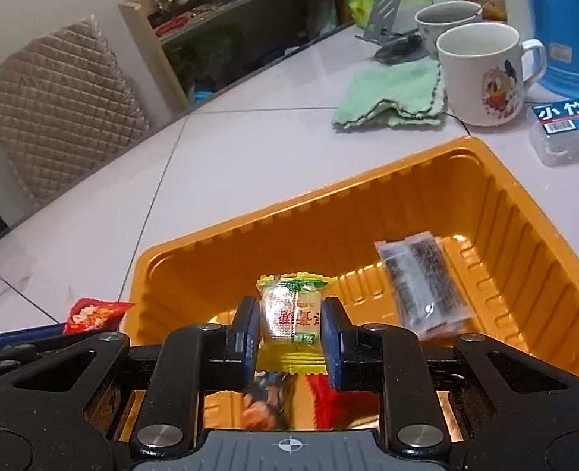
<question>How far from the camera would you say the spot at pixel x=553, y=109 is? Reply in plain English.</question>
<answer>The depth of the spot at pixel x=553, y=109 is 0.339 m.</answer>
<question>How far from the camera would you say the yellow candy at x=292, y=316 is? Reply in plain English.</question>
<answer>The depth of the yellow candy at x=292, y=316 is 0.136 m.</answer>
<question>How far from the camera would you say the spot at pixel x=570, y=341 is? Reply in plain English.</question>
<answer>The depth of the spot at pixel x=570, y=341 is 0.199 m.</answer>
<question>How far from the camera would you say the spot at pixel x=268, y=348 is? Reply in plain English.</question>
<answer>The depth of the spot at pixel x=268, y=348 is 0.130 m.</answer>
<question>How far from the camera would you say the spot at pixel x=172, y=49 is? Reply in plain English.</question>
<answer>The depth of the spot at pixel x=172, y=49 is 1.322 m.</answer>
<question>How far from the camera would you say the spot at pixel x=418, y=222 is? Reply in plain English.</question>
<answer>The depth of the spot at pixel x=418, y=222 is 0.321 m.</answer>
